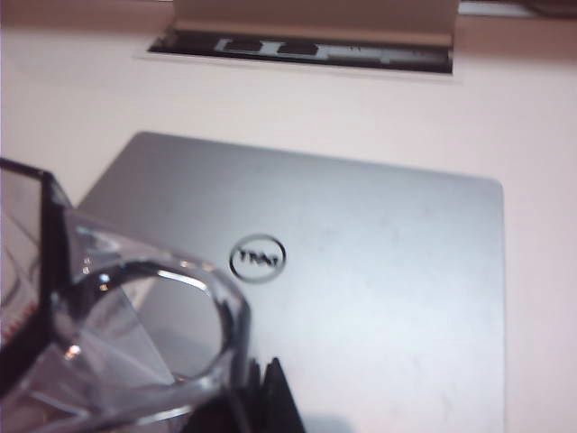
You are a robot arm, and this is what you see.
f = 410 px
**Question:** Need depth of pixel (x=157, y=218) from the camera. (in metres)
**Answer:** ~0.319 m

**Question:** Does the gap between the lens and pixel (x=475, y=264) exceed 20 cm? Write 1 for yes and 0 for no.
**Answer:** 1

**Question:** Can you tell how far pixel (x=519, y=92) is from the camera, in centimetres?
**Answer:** ~41.6 cm

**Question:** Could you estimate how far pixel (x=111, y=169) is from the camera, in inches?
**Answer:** ~14.1 in

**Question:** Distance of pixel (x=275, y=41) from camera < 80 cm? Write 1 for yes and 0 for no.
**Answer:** 1

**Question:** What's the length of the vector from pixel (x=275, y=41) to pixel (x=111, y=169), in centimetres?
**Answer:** ~27.7 cm

